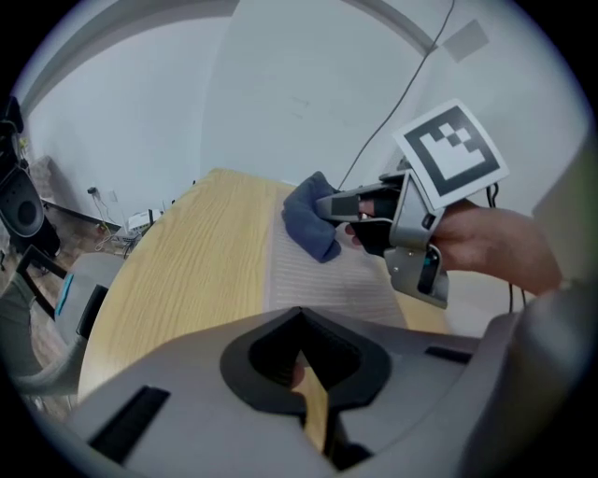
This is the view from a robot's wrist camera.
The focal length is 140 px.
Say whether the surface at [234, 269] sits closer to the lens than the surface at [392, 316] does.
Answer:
yes
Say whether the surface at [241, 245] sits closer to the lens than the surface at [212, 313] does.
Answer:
no
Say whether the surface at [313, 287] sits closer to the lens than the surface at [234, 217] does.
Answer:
yes
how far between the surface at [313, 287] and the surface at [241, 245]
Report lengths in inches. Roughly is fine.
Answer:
5 inches
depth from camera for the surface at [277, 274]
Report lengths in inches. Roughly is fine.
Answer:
7 inches
